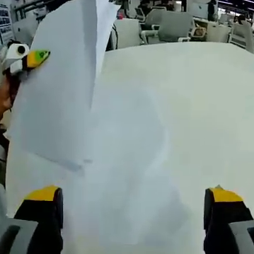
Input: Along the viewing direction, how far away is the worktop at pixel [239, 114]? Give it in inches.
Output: It's 8.9 in away.
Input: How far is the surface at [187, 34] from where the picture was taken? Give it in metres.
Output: Depth: 1.529 m.
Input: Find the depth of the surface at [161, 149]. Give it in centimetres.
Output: Estimated at 19.1 cm.
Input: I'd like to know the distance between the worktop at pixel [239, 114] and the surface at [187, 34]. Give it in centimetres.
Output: It's about 182.7 cm.
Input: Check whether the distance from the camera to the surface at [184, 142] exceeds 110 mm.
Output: Yes.
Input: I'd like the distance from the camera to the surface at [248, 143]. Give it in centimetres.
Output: I'd say 17.9 cm.
